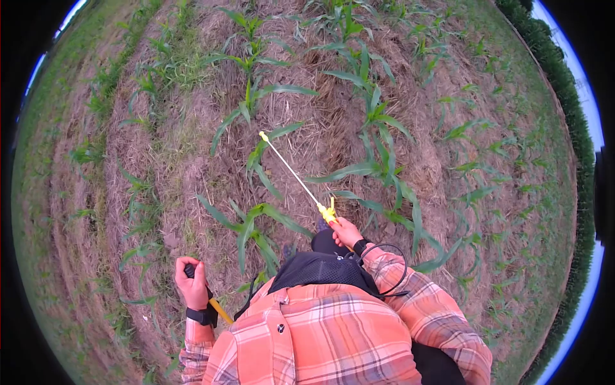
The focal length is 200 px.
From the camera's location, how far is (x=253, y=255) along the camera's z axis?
1101 mm

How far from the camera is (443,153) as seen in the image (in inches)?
53.54

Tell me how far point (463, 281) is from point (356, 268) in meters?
1.381

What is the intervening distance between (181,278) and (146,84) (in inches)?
50.38

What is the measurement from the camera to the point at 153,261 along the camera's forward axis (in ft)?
3.246

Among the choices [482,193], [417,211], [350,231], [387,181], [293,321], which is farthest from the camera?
[482,193]

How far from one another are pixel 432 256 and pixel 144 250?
1.960 m

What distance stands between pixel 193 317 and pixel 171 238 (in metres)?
0.946

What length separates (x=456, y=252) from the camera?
1304 mm

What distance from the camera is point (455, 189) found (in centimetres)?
132.4

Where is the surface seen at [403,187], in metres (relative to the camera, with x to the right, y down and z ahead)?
(0.447, -0.047, 0.851)

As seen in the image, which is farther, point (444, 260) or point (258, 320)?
point (444, 260)

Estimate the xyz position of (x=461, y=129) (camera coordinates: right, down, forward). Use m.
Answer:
(1.147, -0.507, 1.083)

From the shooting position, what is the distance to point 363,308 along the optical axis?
0.222 meters

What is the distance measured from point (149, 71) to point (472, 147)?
9.182 feet

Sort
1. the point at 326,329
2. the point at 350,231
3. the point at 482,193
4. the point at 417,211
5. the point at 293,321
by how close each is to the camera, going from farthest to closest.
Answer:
1. the point at 482,193
2. the point at 417,211
3. the point at 350,231
4. the point at 293,321
5. the point at 326,329

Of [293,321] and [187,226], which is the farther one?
[187,226]

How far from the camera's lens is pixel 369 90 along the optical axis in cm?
83.3

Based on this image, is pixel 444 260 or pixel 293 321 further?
pixel 444 260

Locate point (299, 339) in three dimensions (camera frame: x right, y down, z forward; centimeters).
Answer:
(-1.1, 16.3, 18.4)

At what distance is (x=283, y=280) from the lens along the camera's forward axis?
1.253 ft

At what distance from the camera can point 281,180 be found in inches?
47.37

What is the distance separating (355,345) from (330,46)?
1.221 metres
